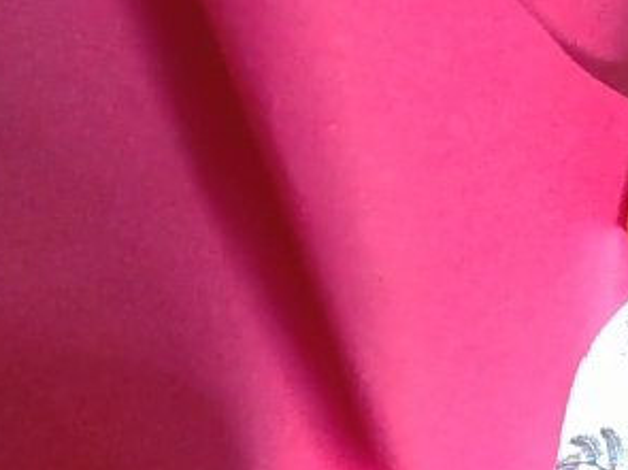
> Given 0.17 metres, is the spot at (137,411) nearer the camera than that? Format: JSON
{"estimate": true}
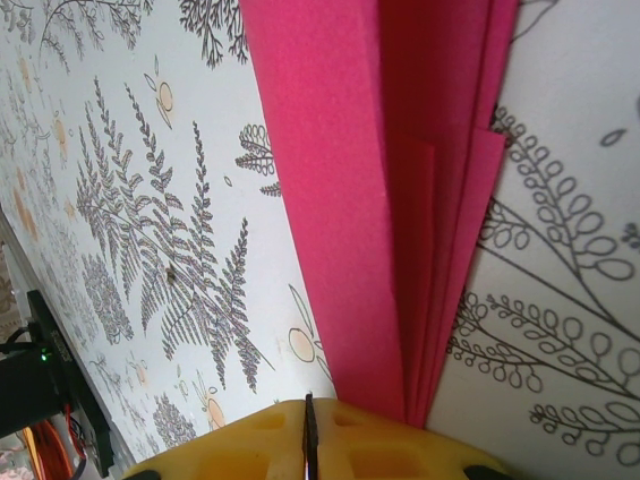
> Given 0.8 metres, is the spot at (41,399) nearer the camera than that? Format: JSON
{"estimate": true}
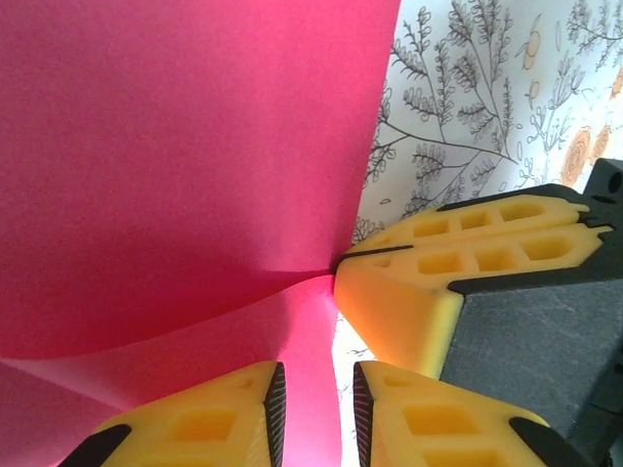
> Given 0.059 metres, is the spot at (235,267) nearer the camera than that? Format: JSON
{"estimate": false}
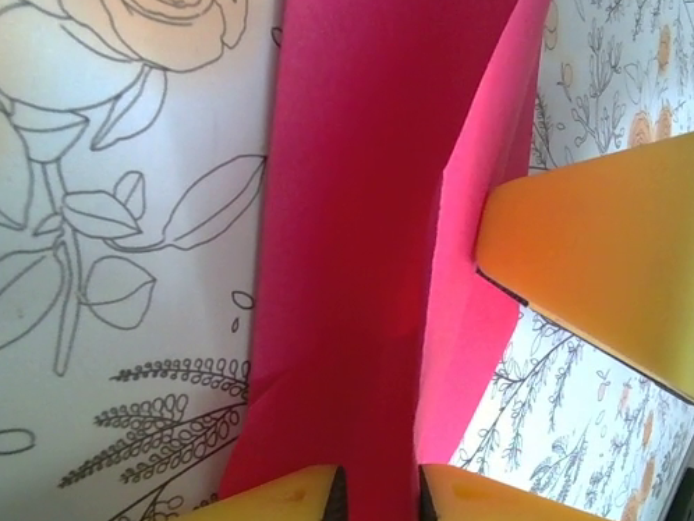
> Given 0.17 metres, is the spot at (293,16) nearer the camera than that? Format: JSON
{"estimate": true}
